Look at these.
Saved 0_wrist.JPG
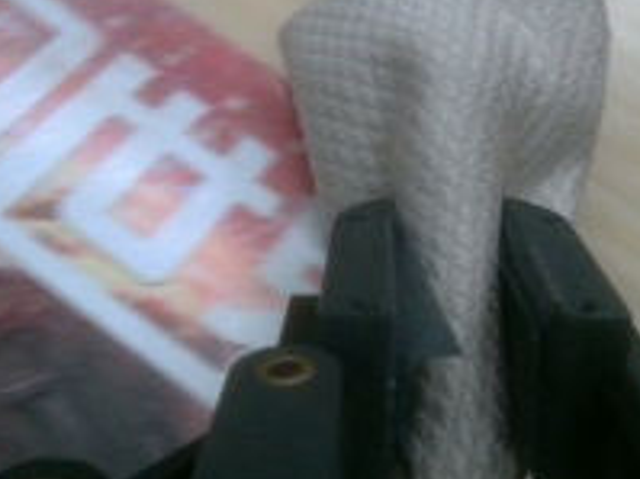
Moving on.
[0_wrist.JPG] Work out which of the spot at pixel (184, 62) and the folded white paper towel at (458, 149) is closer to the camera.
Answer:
folded white paper towel at (458, 149)
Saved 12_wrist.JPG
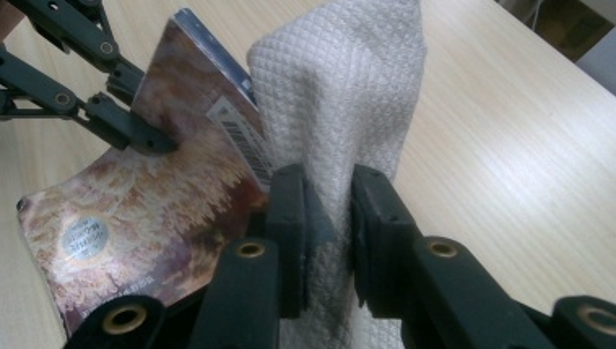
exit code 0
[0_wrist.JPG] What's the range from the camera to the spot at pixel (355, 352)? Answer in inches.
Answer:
2.6
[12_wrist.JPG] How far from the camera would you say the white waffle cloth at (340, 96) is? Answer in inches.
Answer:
3.5
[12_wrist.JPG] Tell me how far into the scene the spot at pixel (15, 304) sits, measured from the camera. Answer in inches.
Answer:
7.0
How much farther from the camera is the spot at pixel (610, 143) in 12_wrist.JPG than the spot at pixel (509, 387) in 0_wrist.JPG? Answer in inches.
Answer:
11.4
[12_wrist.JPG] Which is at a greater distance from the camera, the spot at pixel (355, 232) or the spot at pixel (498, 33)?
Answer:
spot at pixel (498, 33)
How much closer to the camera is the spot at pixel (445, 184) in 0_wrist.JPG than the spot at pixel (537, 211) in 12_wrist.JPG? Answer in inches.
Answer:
8.3
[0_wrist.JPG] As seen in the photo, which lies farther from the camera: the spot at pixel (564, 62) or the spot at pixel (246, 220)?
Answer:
spot at pixel (246, 220)
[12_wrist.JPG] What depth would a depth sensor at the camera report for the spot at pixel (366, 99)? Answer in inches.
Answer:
3.7
